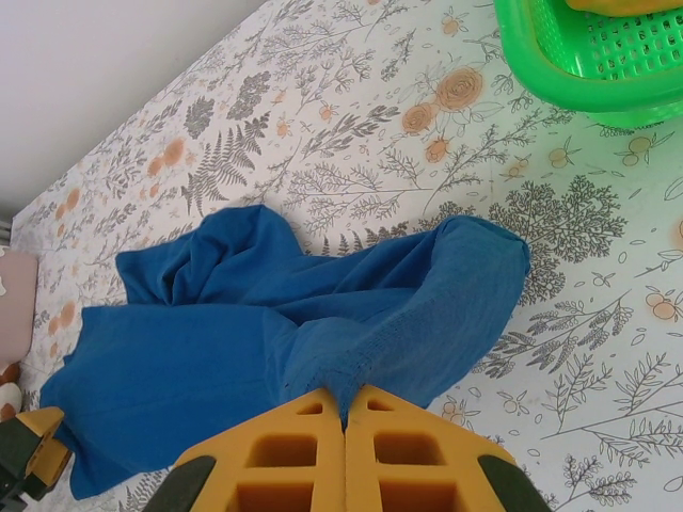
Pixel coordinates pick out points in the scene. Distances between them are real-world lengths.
Measured point to point, point (197, 433) and point (273, 118) are 13.1 in apart.
When point (273, 118) and point (197, 433) are compared by distance to the camera, the closer is point (197, 433).
The depth of point (27, 397) is 24.6 in.
The depth at point (322, 278) is 14.0 in.
